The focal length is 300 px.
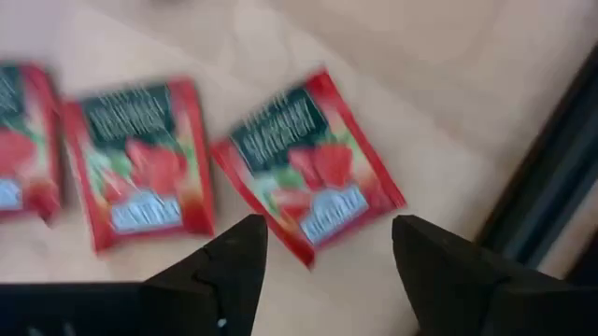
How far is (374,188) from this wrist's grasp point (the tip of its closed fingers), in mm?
45

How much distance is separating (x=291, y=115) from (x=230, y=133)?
30 mm

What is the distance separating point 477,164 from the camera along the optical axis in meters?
0.146

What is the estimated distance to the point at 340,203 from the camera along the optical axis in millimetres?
146

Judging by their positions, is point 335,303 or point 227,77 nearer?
point 227,77

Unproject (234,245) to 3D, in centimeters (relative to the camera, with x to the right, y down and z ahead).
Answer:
(-1.7, 1.9, 7.7)

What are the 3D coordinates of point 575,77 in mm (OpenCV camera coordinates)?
(126, -42, 137)

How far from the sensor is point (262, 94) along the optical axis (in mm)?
140

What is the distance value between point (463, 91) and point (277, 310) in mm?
143

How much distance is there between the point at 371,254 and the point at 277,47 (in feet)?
0.362

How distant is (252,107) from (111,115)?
6.5cm

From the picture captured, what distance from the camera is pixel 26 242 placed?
6.04 inches

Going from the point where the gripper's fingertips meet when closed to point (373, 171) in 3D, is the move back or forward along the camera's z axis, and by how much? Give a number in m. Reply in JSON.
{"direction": "forward", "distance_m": 0.036}

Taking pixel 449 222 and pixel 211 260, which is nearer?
pixel 211 260

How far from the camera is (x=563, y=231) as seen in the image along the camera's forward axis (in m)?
0.137

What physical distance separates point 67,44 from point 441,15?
0.549 feet

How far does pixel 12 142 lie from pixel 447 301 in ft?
0.622

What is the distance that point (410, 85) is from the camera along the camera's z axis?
139 mm

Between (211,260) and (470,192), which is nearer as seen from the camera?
(211,260)

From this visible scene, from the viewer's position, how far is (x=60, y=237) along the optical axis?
15.3 centimetres

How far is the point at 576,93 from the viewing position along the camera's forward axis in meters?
0.135

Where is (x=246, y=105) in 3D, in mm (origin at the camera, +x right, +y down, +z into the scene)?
(-25, -30, 140)

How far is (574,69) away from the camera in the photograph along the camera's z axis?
137 mm

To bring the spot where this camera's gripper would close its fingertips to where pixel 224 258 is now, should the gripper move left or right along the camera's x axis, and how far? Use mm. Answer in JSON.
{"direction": "left", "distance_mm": 28}

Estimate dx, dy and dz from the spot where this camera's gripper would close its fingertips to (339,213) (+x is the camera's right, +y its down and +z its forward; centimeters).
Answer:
(0.8, 0.2, 3.7)
